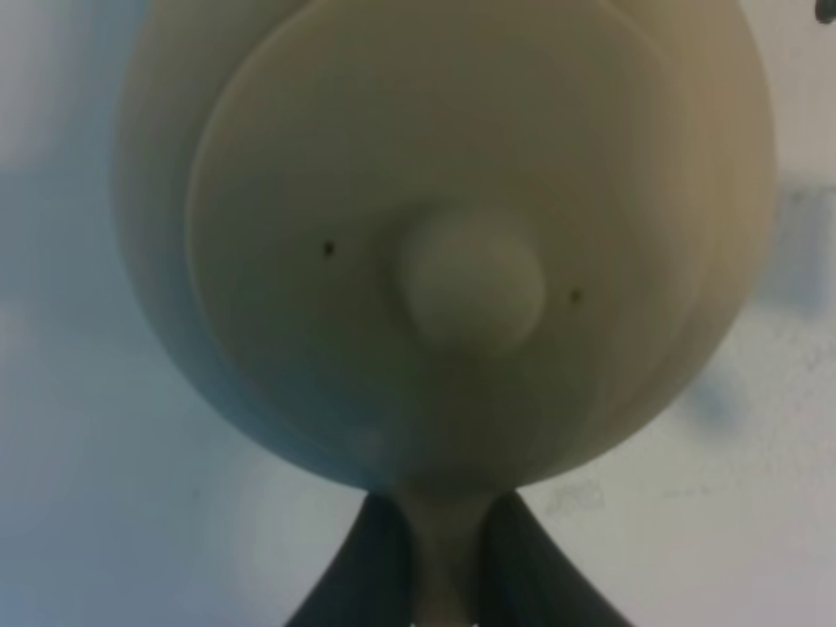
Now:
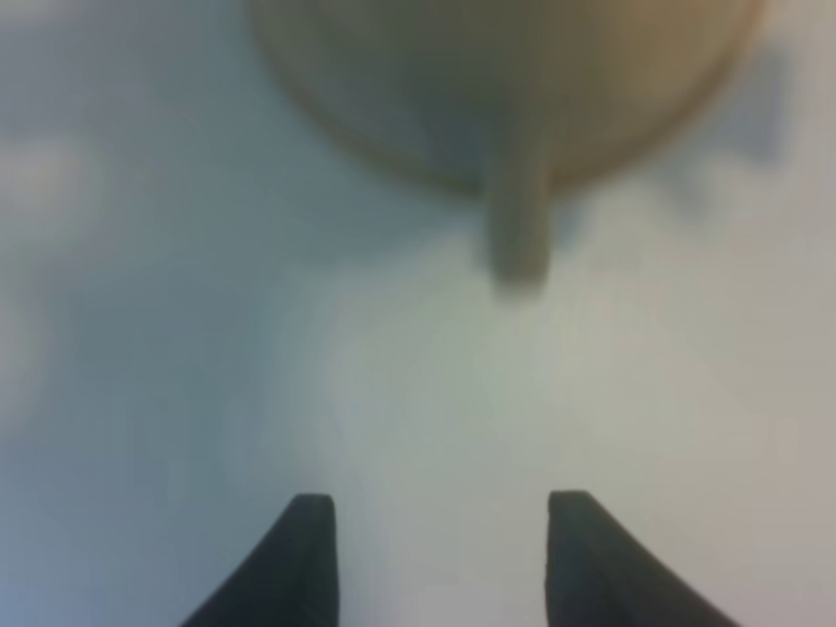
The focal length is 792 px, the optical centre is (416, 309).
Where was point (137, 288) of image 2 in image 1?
[50, 488]
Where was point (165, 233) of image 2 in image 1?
[82, 429]
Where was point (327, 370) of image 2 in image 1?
[261, 576]
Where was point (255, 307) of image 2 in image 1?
[181, 508]
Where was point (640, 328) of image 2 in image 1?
[605, 536]
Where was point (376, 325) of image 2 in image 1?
[316, 528]
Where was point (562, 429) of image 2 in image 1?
out of view
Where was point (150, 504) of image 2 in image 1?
out of view
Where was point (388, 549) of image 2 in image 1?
out of view
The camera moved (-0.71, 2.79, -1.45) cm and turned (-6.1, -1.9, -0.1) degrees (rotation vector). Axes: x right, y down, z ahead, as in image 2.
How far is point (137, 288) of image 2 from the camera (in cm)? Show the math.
Same point in image 1: (50, 488)
Lens distortion: small
With the camera's turn undone = (50, 488) rotated by (6.1, 1.9, 0.1) degrees = (87, 399)
Disparity in y = 399 − 288 = 111 px
Pixels from centre = 399 − 309 = 90 px
Depth = (focal length × move down − pixels from centre × move ahead) ÷ disparity = (792 × 2.79 − 90 × (-1.45)) ÷ 111 = (2209.68 − (-130.5)) ÷ 111 = 2340.18 ÷ 111 = 21.1 cm
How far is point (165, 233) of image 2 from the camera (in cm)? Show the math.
Same point in image 1: (82, 429)
Lens distortion: small
With the camera's turn undone = (82, 429) rotated by (6.1, 1.9, 0.1) degrees = (116, 342)
Disparity in y = 342 − 233 = 109 px
Pixels from centre = 342 − 309 = 33 px
Depth = (focal length × move down − pixels from centre × move ahead) ÷ disparity = (792 × 2.79 − 33 × (-1.45)) ÷ 109 = (2209.68 − (-47.85)) ÷ 109 = 2257.53 ÷ 109 = 20.7 cm
